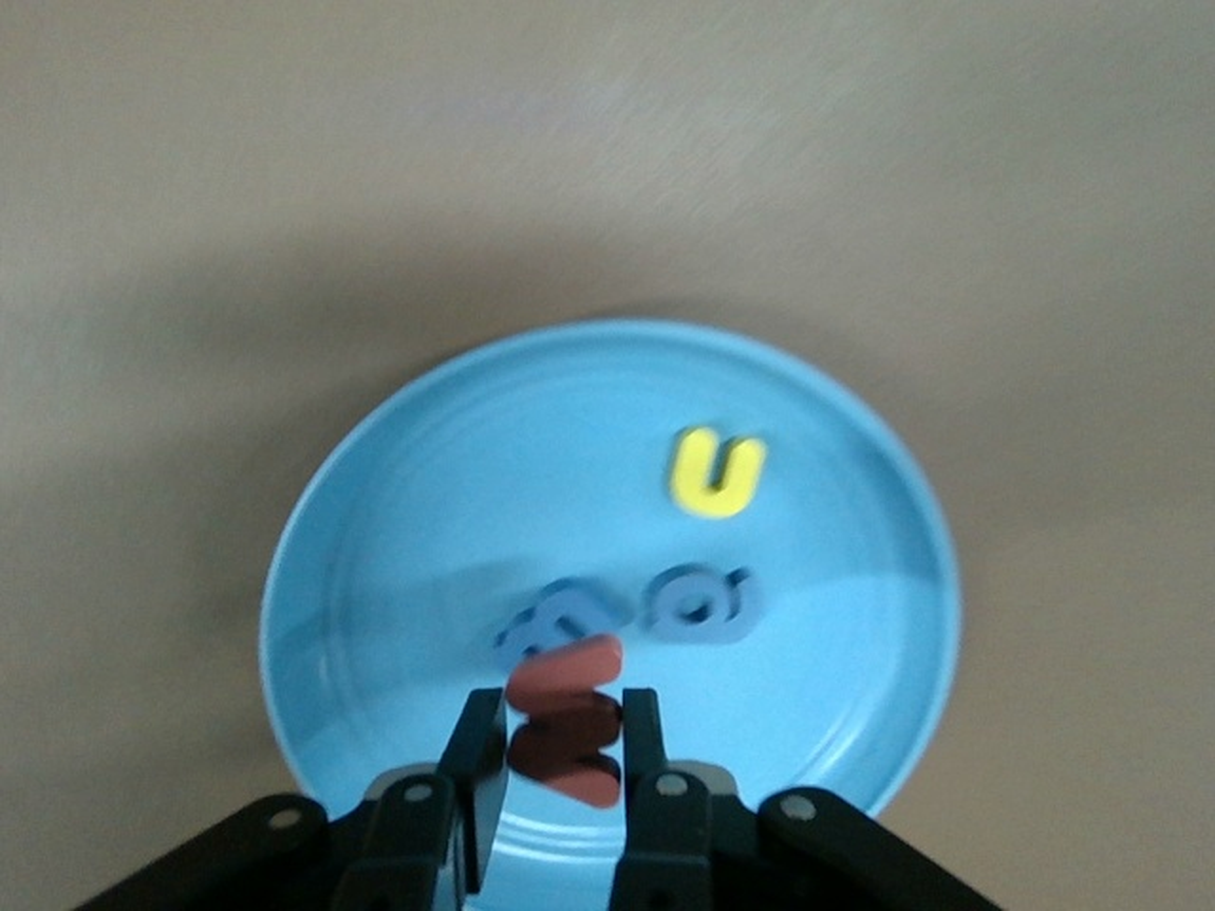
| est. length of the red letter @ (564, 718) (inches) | 1.1 |
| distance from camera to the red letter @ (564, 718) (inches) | 5.5 |
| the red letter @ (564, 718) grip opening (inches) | 0.7 |
